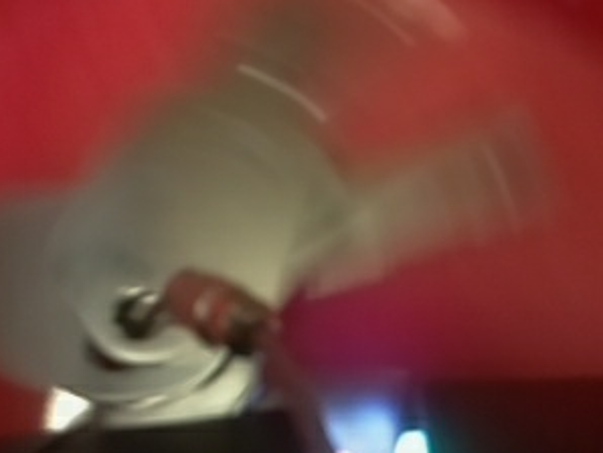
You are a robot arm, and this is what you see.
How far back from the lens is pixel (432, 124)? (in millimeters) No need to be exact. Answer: 83
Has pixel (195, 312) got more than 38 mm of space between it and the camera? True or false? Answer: True.
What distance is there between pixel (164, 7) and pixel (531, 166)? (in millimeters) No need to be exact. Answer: 50
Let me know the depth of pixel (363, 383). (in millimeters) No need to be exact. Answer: 81
